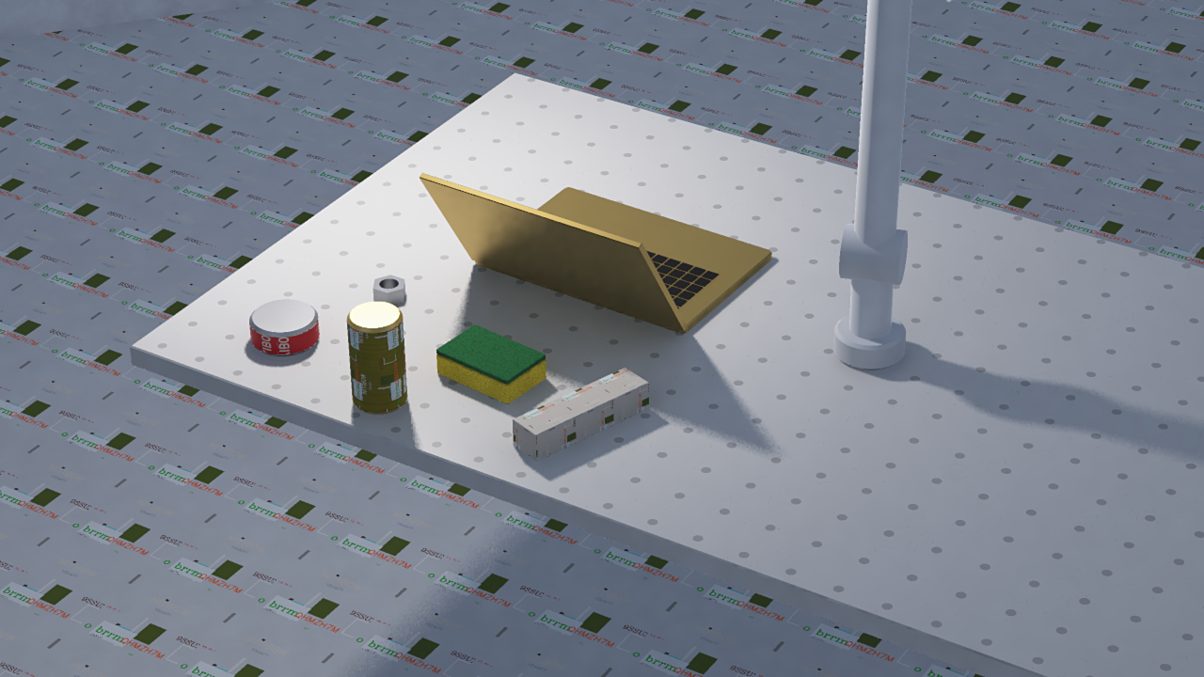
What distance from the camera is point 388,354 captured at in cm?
337.4

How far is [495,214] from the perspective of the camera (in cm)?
352.4

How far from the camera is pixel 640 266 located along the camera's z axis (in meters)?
3.438

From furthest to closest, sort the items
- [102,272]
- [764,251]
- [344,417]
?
[102,272], [764,251], [344,417]

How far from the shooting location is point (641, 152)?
395.4 cm

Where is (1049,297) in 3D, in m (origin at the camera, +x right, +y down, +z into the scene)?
(0.564, -0.052, 3.622)

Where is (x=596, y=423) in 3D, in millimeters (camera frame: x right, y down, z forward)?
(-6, 100, 3372)

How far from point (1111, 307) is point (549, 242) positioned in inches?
28.02

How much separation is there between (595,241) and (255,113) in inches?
101.92

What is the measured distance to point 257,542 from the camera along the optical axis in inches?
183.35

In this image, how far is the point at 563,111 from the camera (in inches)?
159.79

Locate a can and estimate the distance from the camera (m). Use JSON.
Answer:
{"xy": [284, 327], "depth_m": 3.519}

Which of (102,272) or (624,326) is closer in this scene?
(624,326)

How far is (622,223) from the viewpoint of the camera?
3.768m

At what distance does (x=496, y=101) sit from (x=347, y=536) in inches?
36.07

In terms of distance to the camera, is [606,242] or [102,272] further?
[102,272]

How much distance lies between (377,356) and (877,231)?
1.996ft

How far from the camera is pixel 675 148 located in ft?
13.005
